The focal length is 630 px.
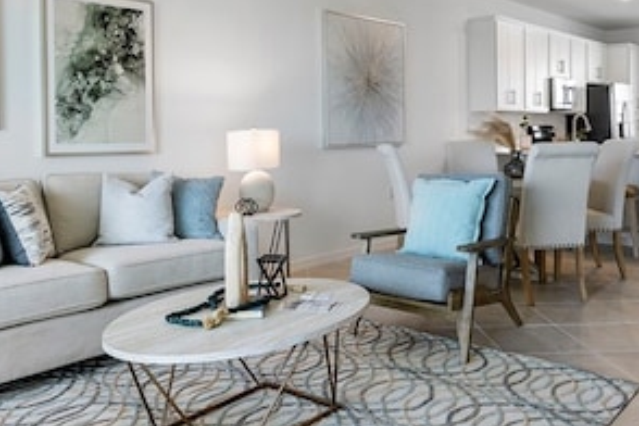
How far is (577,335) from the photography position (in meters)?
3.48

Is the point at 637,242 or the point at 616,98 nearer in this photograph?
the point at 637,242

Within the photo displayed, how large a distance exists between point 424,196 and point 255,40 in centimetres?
196

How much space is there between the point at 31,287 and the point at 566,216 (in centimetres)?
312

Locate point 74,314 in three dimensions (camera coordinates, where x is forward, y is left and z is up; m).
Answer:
(2.88, 1.12, -0.45)

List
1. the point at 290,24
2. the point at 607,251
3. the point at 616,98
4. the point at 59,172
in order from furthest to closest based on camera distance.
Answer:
the point at 616,98 > the point at 607,251 > the point at 290,24 > the point at 59,172

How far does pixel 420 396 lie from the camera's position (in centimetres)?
271

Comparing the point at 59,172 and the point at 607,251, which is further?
the point at 607,251

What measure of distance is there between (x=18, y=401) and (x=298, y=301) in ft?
4.25

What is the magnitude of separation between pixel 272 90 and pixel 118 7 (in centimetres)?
142

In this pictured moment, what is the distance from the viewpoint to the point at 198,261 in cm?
333

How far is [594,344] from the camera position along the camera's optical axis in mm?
3356

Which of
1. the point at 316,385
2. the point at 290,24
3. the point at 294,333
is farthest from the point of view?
the point at 290,24

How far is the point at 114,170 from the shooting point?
3.84 metres

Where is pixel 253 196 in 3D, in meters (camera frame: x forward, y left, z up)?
(4.22, 0.46, 0.12)

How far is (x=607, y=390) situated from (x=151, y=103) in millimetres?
2954

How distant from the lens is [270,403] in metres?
2.67

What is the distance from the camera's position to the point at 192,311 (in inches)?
94.3

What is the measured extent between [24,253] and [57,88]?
3.51 feet

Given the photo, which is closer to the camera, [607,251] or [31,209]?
[31,209]

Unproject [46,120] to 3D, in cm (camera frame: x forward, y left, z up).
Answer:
(348, 156, 53)

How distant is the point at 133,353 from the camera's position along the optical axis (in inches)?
78.1

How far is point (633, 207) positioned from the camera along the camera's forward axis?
566 centimetres
